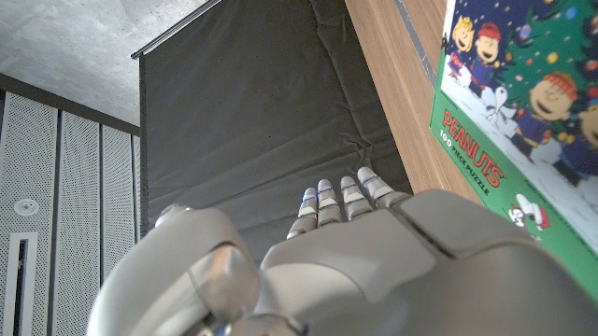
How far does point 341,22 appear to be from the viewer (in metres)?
0.63

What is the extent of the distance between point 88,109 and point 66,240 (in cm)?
73.7

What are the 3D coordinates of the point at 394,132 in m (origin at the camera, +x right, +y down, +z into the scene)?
(0.235, -0.090, 0.487)

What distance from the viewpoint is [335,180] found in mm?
529

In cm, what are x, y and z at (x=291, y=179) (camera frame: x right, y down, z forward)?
(-1.0, 1.5, 56.8)

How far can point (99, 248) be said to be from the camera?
3.798 ft

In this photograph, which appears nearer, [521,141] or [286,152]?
[521,141]

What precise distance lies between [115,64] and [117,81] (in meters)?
0.13

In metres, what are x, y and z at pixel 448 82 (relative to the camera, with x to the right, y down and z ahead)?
(0.110, -0.060, 0.148)

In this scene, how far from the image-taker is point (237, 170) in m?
0.63

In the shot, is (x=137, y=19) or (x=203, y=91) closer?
(x=203, y=91)

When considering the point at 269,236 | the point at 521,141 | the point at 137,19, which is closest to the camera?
the point at 521,141

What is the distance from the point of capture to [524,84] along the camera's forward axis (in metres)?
0.09

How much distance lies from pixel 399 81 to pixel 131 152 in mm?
1717

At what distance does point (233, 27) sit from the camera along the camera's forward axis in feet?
2.56

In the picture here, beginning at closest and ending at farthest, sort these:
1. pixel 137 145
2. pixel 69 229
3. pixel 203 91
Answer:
pixel 203 91
pixel 69 229
pixel 137 145

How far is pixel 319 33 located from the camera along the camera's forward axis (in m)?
0.65

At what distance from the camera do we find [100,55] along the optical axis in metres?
1.03

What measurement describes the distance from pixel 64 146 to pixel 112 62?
1.702ft

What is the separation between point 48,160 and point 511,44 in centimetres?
168.3

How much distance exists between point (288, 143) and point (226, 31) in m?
0.52

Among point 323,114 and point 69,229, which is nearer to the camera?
point 323,114

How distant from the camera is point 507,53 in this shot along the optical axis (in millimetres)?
98
